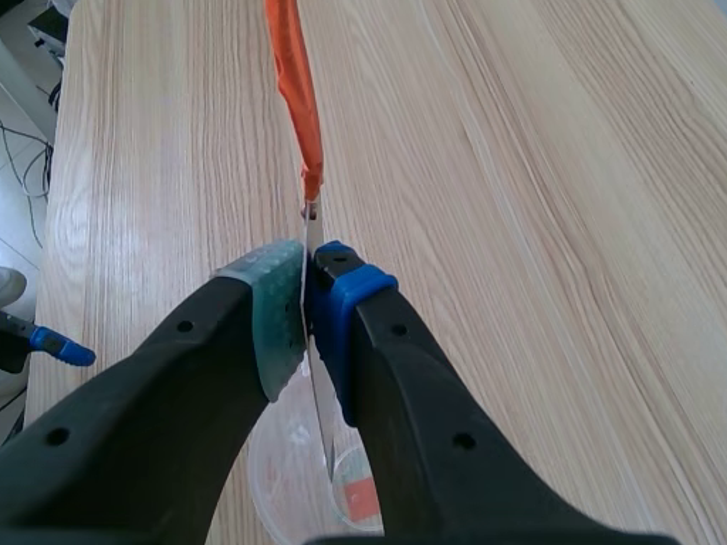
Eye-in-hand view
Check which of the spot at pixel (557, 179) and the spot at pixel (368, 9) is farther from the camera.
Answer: The spot at pixel (368, 9)
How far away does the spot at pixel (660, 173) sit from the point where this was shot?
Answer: 16.2 inches
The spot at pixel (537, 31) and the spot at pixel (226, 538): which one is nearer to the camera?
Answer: The spot at pixel (226, 538)
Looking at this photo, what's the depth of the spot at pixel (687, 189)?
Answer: 15.8 inches
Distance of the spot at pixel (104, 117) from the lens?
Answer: 19.6 inches
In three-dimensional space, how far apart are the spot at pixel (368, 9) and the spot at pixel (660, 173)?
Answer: 12.3 inches
